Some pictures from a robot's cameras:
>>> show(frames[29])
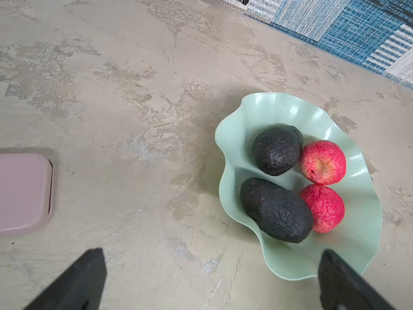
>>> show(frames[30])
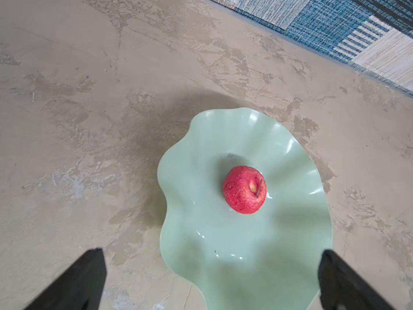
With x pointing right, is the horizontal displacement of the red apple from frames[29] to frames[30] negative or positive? negative
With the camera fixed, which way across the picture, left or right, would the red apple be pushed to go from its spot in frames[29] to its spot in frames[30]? left
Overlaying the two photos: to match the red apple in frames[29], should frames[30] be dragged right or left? right
